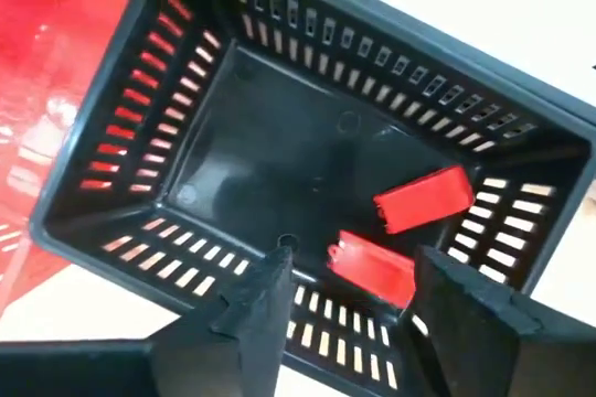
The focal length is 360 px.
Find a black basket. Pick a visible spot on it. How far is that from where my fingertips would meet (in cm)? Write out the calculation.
Where the fingertips would meet: pixel (358, 258), depth: about 10.9 cm
Black basket: pixel (272, 108), depth: about 16.2 cm
Forward = object depth - fingertip depth = 16.2 - 10.9 = 5.3 cm
Right of the fingertips: about -3.4 cm
Down from the fingertips: about -5.9 cm
Total distance = sqrt(forward^2 + right^2 + down^2) = sqrt(5.3^2 + (-3.4)^2 + (-5.9)^2) = 8.6 cm
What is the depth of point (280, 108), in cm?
16.2
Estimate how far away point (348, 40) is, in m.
0.123
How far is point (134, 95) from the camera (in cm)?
12.3
